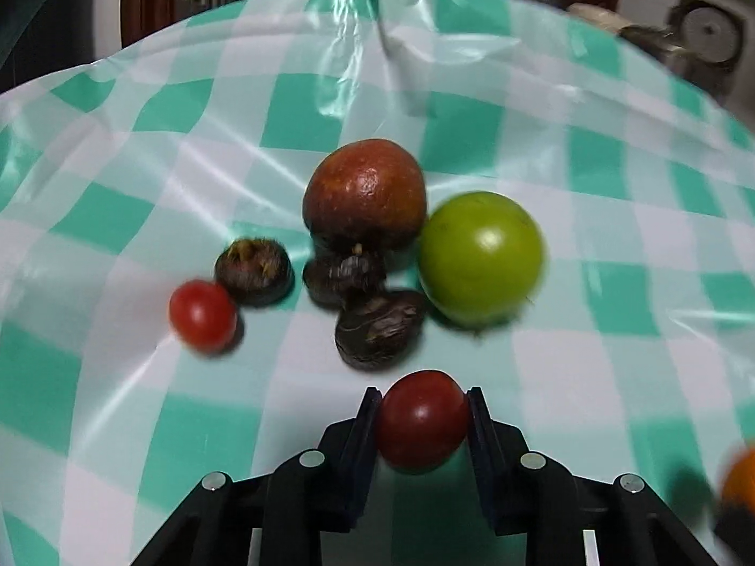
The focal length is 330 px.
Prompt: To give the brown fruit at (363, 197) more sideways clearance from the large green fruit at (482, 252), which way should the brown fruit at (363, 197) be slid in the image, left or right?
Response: left

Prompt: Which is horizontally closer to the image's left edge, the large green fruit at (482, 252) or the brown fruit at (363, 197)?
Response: the brown fruit

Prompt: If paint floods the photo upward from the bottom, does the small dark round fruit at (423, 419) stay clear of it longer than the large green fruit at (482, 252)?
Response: no

